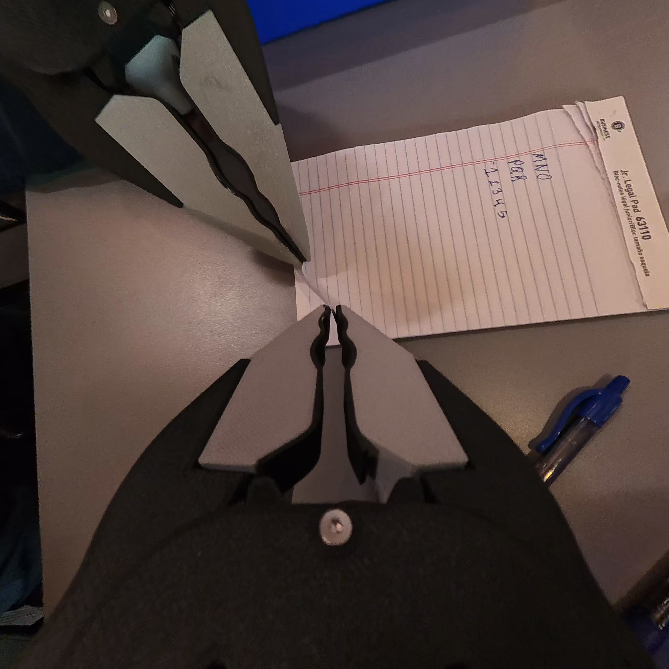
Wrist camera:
depth of pixel 176,64
Use inches. About 5.0 in
Between pixel 254,380 and pixel 668,473, what's the distance in inches? About 7.7 in
In this image, is pixel 122,350 over 10 in away from the camera? No
Estimate the real-world distance between pixel 335,463 and pixel 176,64. Use inches. About 8.2 in
Which of pixel 335,463 or pixel 230,237 is the shorter distance from the camera? Pixel 335,463
Please report the distance between the lens and pixel 306,399. Use inches. About 3.2 in
Find the depth of pixel 254,380. Use inches. About 3.4 in
